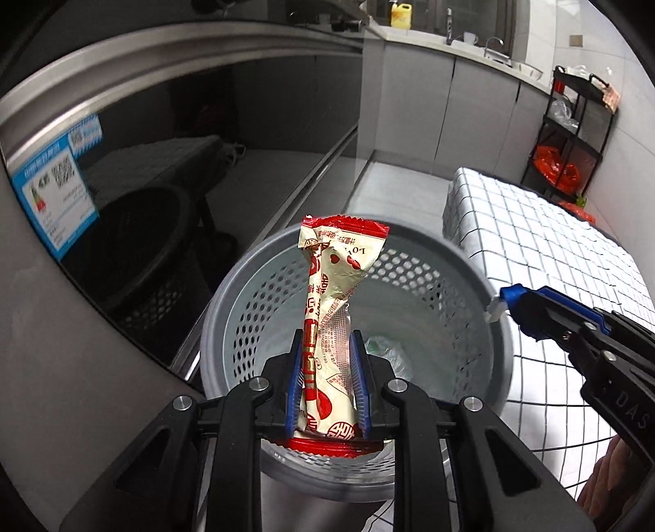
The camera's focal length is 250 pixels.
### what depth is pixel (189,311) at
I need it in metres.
Looks like 0.243 metres.

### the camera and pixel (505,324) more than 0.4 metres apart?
No.

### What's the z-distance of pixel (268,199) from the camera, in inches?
Somewhere near 14.0 inches.

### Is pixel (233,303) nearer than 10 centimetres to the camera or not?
No.

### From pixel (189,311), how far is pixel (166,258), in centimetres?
Close to 7.4 centimetres.

